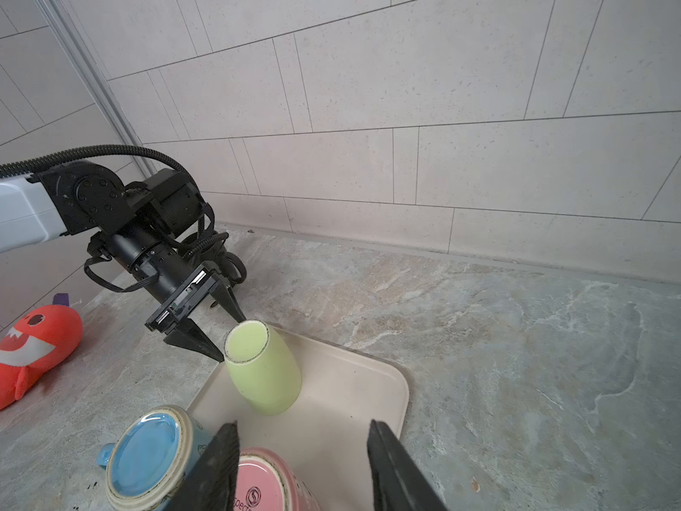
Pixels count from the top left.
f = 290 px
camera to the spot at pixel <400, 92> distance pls 42.1 cm
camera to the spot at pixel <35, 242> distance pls 22.8 cm
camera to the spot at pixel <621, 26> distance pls 33.1 cm
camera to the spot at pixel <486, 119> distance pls 41.0 cm
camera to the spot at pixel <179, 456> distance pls 23.1 cm
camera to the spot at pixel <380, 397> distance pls 36.6 cm
